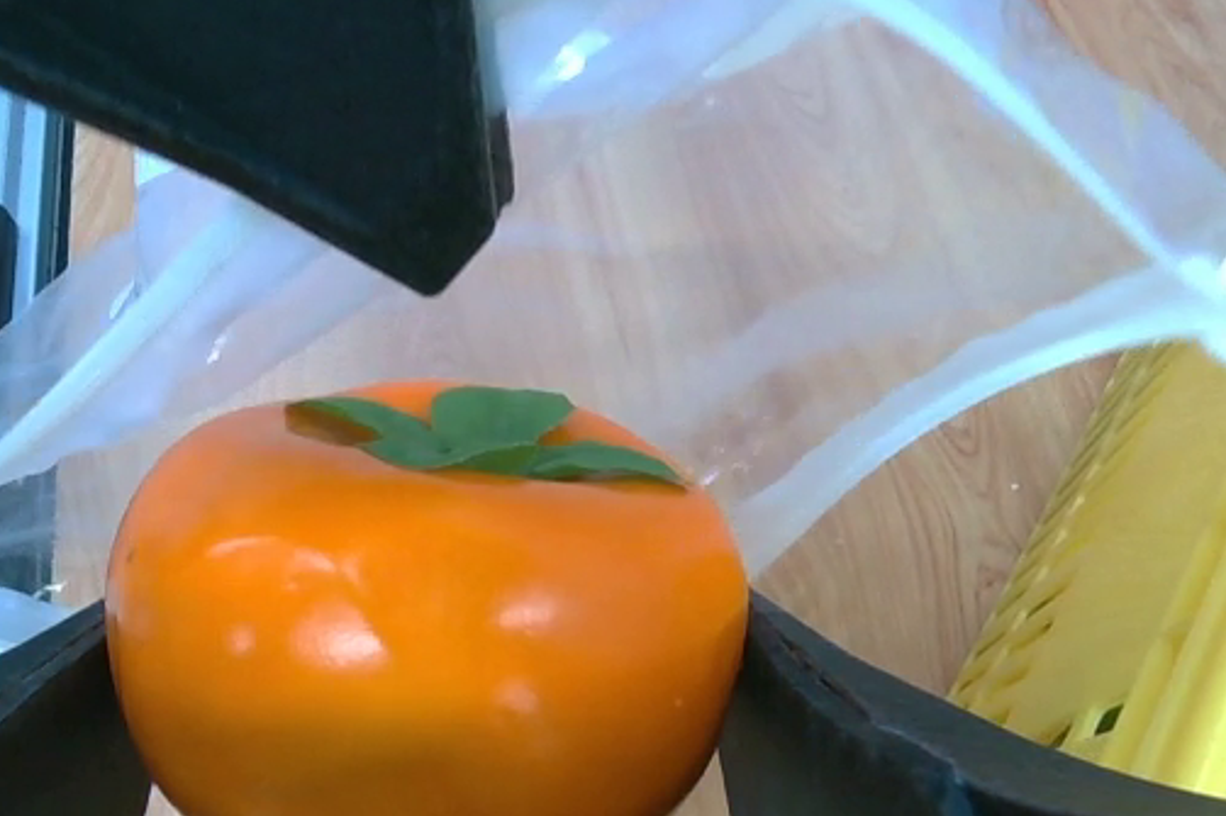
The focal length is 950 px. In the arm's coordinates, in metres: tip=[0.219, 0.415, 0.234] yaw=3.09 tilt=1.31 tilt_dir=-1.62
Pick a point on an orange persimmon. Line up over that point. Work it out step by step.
Orange persimmon: at (427, 619)
Spot straight below the gripper: (441, 602)
Error right in the image ≈ 0.002 m
Error up in the image ≈ -0.020 m
Image right, in the arm's axes = (cos(yaw), sin(yaw)) = (cos(3.09), sin(3.09)) = (-0.999, 0.052)
Image up, in the arm's axes = (-sin(yaw), cos(yaw)) = (-0.052, -0.999)
Move = error right · image right + error up · image up = 0.002 · (-0.999, 0.052) + (-0.020) · (-0.052, -0.999) = (-0.001, 0.020) m
Goal = tip + move = (0.219, 0.415) + (-0.001, 0.020) = (0.218, 0.435) m
Length of the move = √((-0.001)² + 0.020²) = 0.02002 m
Lined up before moving (within 0.02 m)? 0.02002 ≥ 0.02, so no
